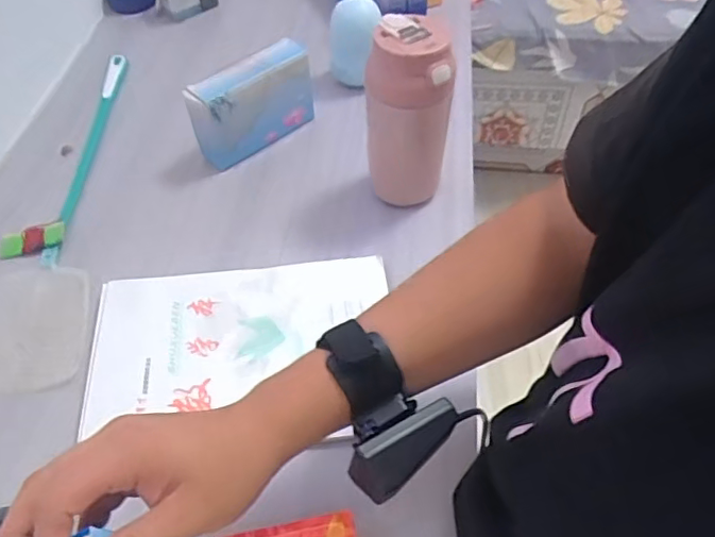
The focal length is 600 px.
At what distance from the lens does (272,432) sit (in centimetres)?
31.7

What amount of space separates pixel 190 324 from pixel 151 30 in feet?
1.761

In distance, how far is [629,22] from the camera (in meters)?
1.471

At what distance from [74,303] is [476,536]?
412 millimetres

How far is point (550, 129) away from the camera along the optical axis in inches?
68.63

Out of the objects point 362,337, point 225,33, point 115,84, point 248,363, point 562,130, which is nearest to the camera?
point 362,337

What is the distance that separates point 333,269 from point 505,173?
4.791 feet

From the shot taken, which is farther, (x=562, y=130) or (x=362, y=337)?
(x=562, y=130)

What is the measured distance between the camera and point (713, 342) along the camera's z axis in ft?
0.770

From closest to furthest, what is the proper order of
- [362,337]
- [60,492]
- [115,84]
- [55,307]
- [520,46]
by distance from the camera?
[60,492], [362,337], [55,307], [115,84], [520,46]

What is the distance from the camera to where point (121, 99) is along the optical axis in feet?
2.556

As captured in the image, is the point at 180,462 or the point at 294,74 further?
the point at 294,74

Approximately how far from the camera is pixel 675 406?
0.251 meters

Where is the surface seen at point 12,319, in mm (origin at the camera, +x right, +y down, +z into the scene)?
(-317, 47, 542)

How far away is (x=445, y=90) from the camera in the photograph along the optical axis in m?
0.536

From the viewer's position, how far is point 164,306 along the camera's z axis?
538 mm

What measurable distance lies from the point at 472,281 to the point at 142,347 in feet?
0.971

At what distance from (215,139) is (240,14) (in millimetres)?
375

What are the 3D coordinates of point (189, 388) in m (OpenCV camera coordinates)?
(-0.138, 0.099, 0.487)

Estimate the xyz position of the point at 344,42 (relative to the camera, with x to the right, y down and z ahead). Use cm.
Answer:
(-1.6, -26.4, 71.5)

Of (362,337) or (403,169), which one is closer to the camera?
(362,337)

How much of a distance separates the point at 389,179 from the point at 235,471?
0.364 m

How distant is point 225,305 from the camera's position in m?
0.539
